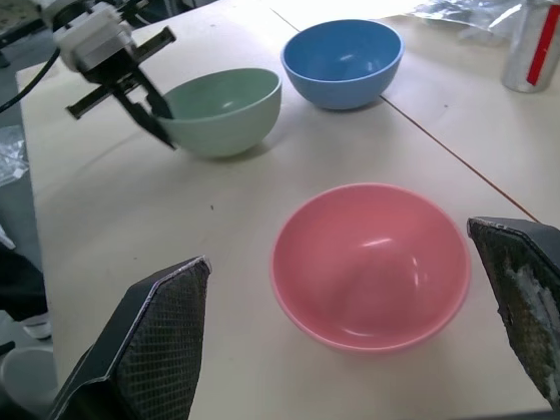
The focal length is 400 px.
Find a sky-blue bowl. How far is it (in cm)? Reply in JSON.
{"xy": [344, 60], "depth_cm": 49.9}
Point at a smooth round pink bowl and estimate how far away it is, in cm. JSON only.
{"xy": [371, 265], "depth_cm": 29.8}
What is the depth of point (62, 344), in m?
0.307
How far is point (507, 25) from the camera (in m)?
0.470
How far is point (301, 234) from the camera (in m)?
0.299
